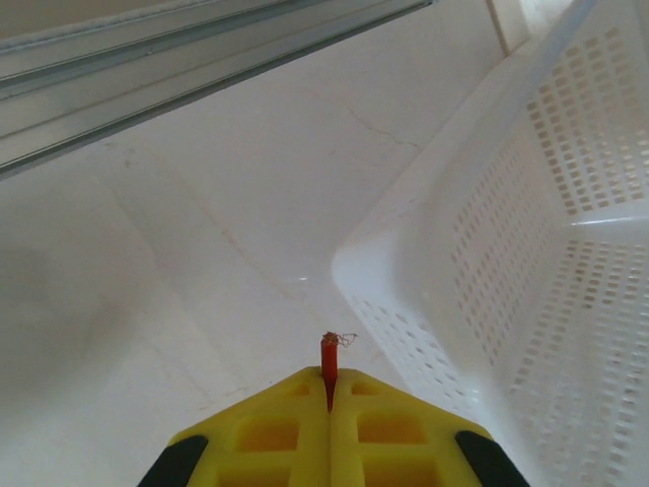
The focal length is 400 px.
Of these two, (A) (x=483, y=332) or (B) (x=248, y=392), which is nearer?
(B) (x=248, y=392)

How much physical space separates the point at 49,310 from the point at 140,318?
0.03m

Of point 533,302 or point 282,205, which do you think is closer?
point 282,205

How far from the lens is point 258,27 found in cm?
22.4

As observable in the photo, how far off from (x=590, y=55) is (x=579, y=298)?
21.0 cm

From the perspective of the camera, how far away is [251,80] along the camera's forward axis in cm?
21.0

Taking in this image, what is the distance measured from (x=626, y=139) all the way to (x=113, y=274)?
423mm

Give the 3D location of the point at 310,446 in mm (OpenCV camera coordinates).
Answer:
(-2, 32, 63)

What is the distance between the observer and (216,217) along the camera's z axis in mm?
191

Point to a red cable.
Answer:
[329,353]

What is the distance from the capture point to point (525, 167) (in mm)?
385

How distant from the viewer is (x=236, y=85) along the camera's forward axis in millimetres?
204

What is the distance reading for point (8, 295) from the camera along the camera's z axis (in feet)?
0.46

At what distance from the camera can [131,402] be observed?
16.2 cm

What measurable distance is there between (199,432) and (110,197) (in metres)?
0.13

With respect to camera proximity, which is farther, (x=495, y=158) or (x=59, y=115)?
(x=495, y=158)

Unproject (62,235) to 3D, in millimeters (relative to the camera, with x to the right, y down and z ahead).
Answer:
(-100, -3, 151)

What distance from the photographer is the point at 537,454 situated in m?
0.28
